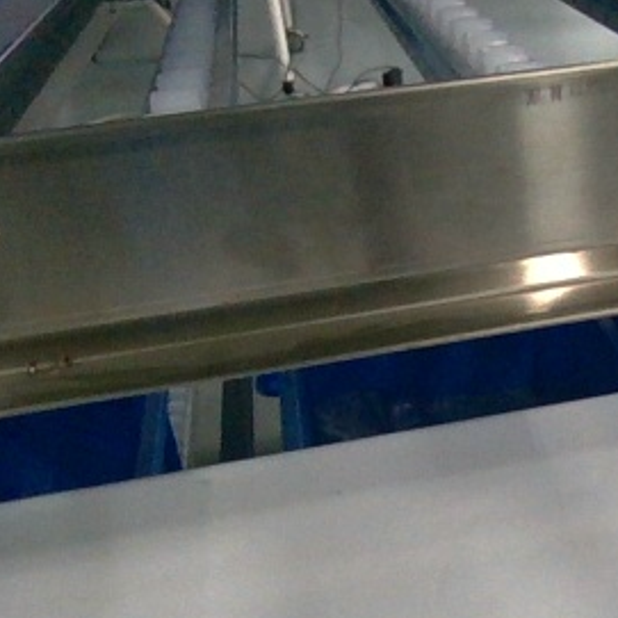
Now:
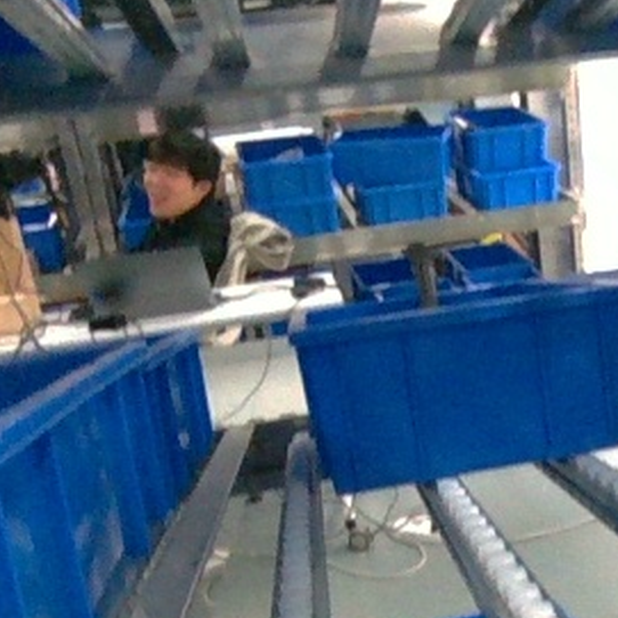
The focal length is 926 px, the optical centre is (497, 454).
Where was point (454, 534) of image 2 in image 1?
[401, 9]
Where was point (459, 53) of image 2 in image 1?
out of view
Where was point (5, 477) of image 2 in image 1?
out of view
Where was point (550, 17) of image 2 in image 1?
out of view
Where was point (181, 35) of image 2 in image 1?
out of view
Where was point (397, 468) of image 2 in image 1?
out of view
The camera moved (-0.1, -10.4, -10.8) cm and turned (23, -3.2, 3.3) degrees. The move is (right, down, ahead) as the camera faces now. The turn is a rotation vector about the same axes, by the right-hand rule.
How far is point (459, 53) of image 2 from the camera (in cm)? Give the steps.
Same point in image 1: out of view, so can't triangulate
Estimated depth: about 117.7 cm
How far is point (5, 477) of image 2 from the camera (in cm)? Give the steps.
Same point in image 1: out of view, so can't triangulate
Estimated depth: about 43.1 cm
